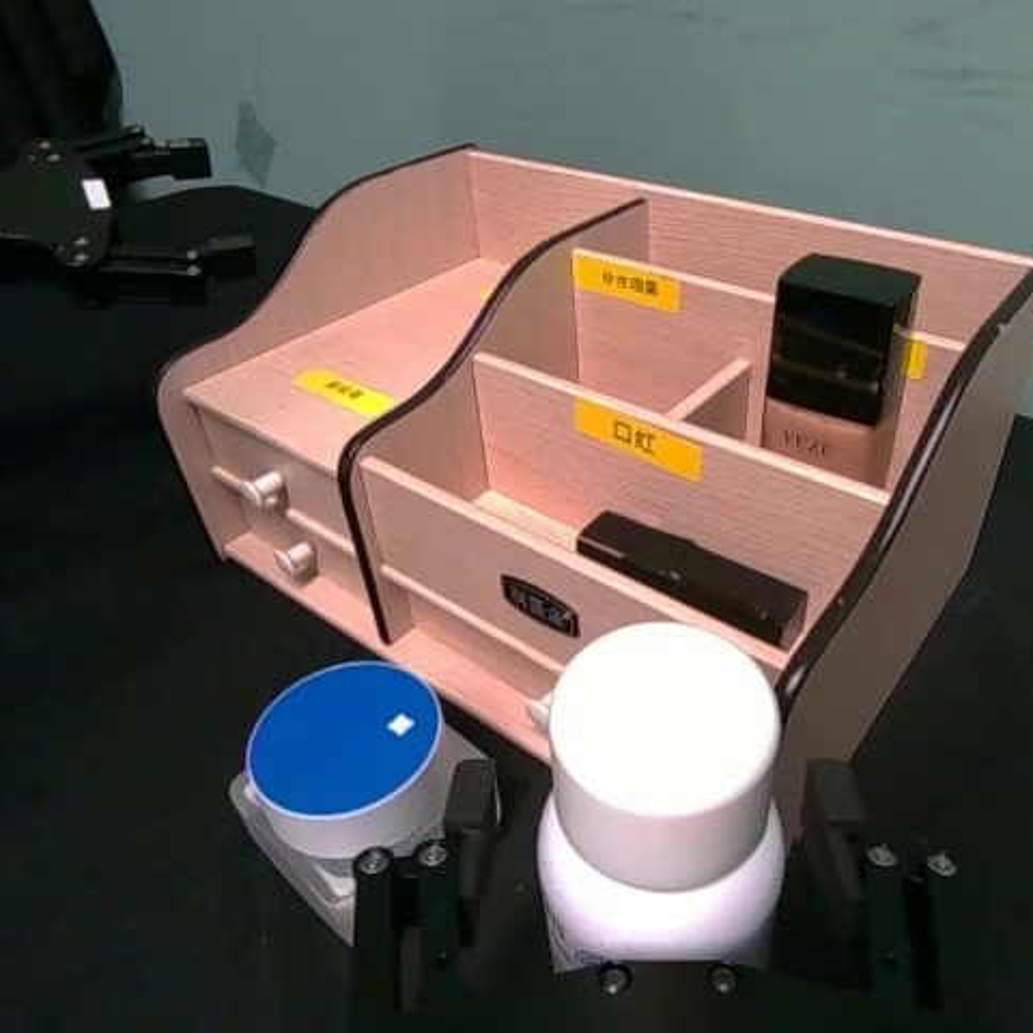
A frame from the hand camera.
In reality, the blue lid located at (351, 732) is 5.2 centimetres wide.
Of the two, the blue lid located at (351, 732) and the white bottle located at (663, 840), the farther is the blue lid.
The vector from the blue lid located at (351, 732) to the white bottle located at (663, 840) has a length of 14.0 centimetres.
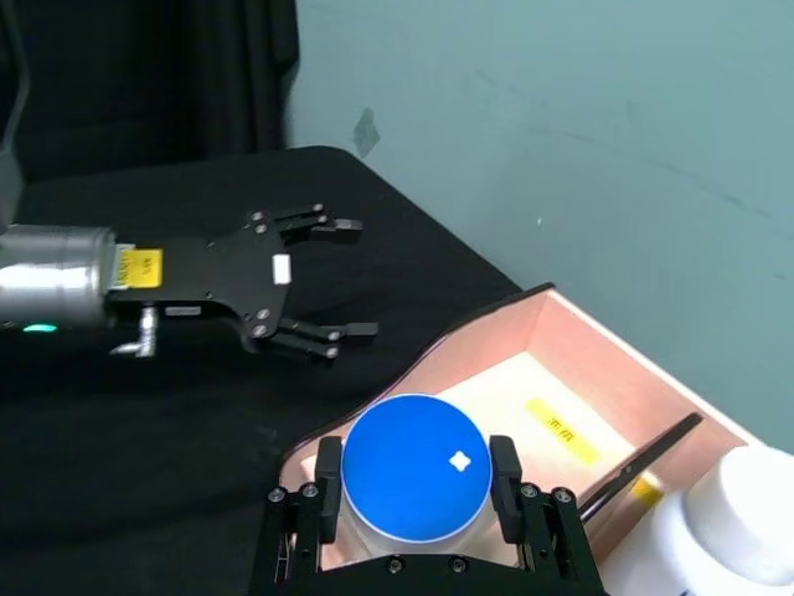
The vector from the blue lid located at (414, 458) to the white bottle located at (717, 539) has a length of 9.6 centimetres.
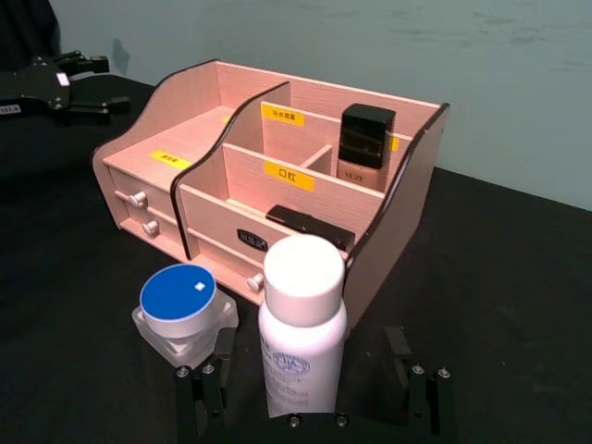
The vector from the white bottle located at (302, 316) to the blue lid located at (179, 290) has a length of 13.5 centimetres.
